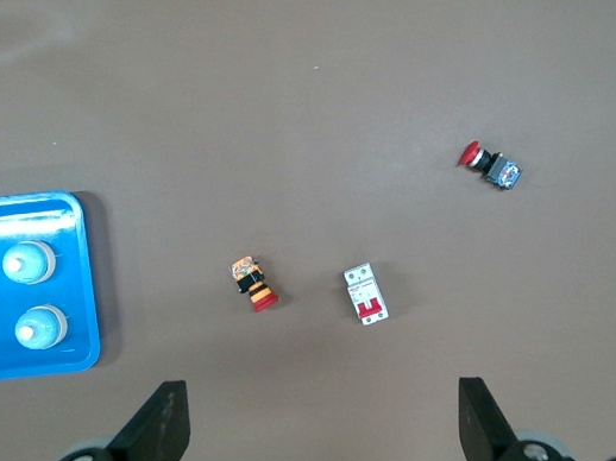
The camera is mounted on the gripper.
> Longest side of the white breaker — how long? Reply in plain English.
The maximum extent of the white breaker is roughly 3.0 inches.
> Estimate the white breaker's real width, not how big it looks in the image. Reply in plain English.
Side to side, the width of the white breaker is about 1.5 inches.
